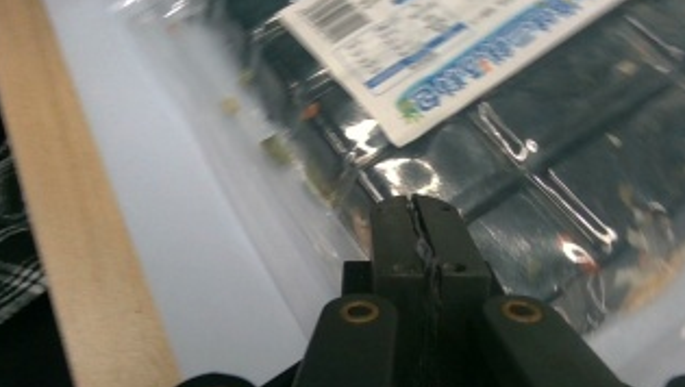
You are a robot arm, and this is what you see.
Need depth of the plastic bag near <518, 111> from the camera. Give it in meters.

0.117 m.

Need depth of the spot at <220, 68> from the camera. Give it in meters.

0.158 m.

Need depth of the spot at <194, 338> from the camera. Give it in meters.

0.125 m.

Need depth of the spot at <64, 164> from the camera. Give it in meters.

0.174 m.

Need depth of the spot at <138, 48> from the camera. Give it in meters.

0.170 m.

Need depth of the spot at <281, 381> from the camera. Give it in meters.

0.064 m.

